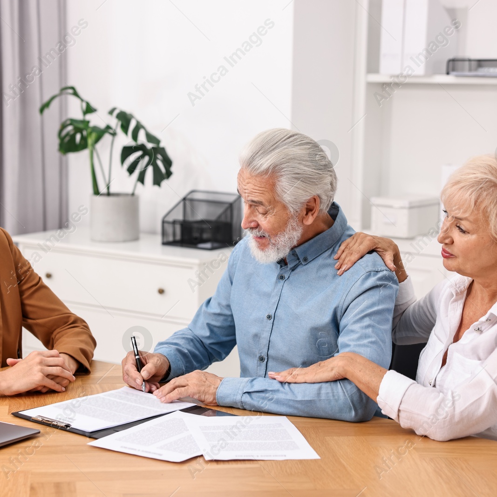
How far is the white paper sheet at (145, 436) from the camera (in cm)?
148.8
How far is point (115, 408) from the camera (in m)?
1.668
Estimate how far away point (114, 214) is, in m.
3.666
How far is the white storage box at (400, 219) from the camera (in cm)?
350.0
